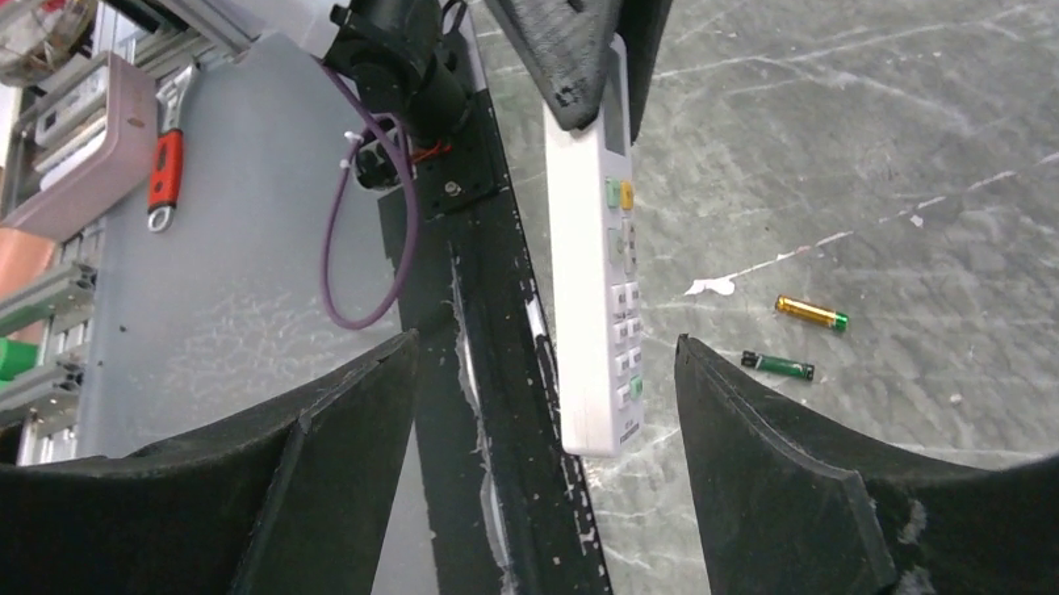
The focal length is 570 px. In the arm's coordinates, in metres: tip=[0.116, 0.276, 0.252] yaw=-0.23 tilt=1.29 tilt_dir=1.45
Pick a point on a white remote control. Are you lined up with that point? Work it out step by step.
White remote control: at (597, 298)
Spot straight below the gripper: (595, 381)
Gap right in the picture ≈ 0.004 m
Gap up in the picture ≈ 0.024 m
Picture right, in the arm's axes = (cos(yaw), sin(yaw)) = (cos(-0.23), sin(-0.23)) = (0.974, -0.228)
Picture up, in the arm's axes = (-sin(yaw), cos(yaw)) = (0.228, 0.974)
Move = gap right × picture right + gap up × picture up = 0.004 × (0.974, -0.228) + 0.024 × (0.228, 0.974) = (0.009, 0.022) m
Target = tip + move = (0.116, 0.276) + (0.009, 0.022) = (0.125, 0.298) m
Length of the move = √(0.009² + 0.022²) = 0.024 m
Lined up (within 0.02 m)? 0.024 ≥ 0.02, so no
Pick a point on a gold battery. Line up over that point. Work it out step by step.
Gold battery: at (806, 311)
Spot straight below the gripper: (595, 381)
Gap right in the picture ≈ 0.075 m
Gap up in the picture ≈ 0.078 m
Picture right, in the arm's axes = (cos(yaw), sin(yaw)) = (cos(-0.23), sin(-0.23)) = (0.974, -0.228)
Picture up, in the arm's axes = (-sin(yaw), cos(yaw)) = (0.228, 0.974)
Move = gap right × picture right + gap up × picture up = 0.075 × (0.974, -0.228) + 0.078 × (0.228, 0.974) = (0.091, 0.059) m
Target = tip + move = (0.116, 0.276) + (0.091, 0.059) = (0.207, 0.335) m
Length of the move = √(0.091² + 0.059²) = 0.108 m
Lined up before moving (within 0.02 m)? 0.108 ≥ 0.02, so no
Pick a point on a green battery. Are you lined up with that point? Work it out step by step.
Green battery: at (767, 364)
Spot straight below the gripper: (595, 381)
Gap right in the picture ≈ 0.048 m
Gap up in the picture ≈ 0.048 m
Picture right, in the arm's axes = (cos(yaw), sin(yaw)) = (cos(-0.23), sin(-0.23)) = (0.974, -0.228)
Picture up, in the arm's axes = (-sin(yaw), cos(yaw)) = (0.228, 0.974)
Move = gap right × picture right + gap up × picture up = 0.048 × (0.974, -0.228) + 0.048 × (0.228, 0.974) = (0.058, 0.036) m
Target = tip + move = (0.116, 0.276) + (0.058, 0.036) = (0.174, 0.312) m
Length of the move = √(0.058² + 0.036²) = 0.068 m
Lined up (within 0.02 m)? 0.068 ≥ 0.02, so no
